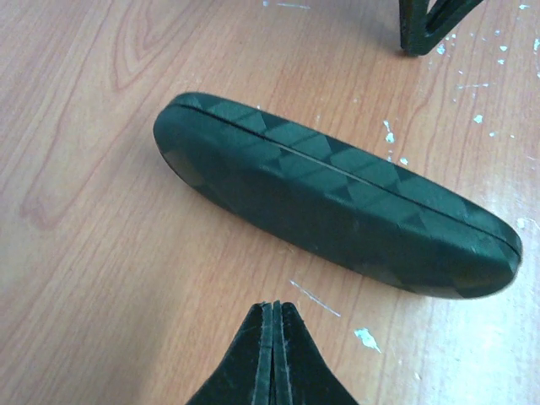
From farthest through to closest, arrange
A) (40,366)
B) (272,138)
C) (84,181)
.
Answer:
1. (84,181)
2. (40,366)
3. (272,138)

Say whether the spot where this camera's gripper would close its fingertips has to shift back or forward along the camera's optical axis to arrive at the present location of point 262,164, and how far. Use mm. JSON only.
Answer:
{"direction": "forward", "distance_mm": 27}

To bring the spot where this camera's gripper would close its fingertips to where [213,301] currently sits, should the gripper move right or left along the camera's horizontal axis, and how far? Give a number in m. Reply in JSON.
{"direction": "left", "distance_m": 0.028}

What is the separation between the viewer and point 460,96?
0.683 ft

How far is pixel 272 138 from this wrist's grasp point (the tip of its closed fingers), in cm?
6.4

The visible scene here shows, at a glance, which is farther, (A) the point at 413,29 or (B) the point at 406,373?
(A) the point at 413,29

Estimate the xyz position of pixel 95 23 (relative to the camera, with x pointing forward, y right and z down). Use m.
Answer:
(0.219, -0.115, -0.121)

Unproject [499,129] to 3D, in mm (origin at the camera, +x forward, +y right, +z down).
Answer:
(201, 143, -46)

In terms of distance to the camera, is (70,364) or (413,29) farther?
(413,29)

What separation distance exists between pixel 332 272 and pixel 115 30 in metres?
0.208

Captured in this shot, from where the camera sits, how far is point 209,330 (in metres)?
0.158

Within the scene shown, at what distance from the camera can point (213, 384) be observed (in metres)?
0.056

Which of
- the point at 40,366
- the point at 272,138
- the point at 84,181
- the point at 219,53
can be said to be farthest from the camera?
the point at 219,53

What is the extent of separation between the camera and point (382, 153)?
193 millimetres

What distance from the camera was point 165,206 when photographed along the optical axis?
17.8cm

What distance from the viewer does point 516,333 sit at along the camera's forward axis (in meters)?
0.161

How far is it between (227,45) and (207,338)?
17.8cm

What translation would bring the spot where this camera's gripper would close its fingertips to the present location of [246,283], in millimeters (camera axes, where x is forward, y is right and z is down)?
(71, -12, 5)

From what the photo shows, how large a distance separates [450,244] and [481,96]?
0.147 metres

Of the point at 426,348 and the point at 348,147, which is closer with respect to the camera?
the point at 348,147

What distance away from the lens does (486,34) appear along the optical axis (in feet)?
0.744

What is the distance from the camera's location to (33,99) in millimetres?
198

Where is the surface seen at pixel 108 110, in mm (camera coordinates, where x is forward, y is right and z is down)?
(197, -95, -56)

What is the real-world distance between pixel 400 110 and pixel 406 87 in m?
0.018

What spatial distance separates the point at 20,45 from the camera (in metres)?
0.211

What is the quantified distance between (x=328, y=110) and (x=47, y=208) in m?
0.168

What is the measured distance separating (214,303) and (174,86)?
0.133 m
